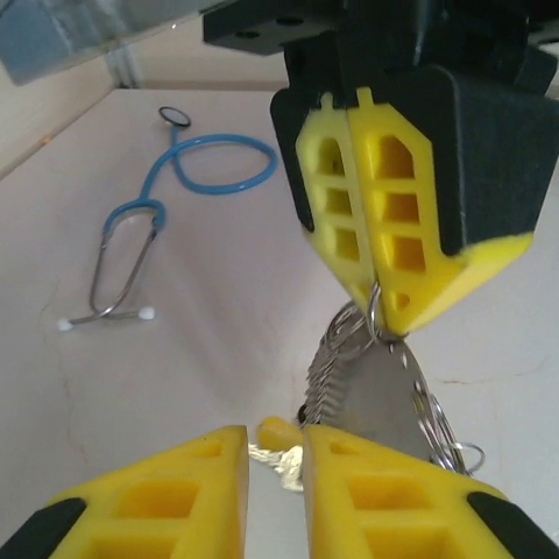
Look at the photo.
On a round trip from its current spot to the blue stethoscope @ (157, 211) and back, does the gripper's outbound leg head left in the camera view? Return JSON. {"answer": "yes"}
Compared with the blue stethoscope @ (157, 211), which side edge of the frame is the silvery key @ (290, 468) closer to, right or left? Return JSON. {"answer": "right"}
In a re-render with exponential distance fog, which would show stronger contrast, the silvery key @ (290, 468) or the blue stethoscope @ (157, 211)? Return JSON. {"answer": "the silvery key"}
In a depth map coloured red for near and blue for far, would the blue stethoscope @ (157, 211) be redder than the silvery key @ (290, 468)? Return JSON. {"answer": "no"}
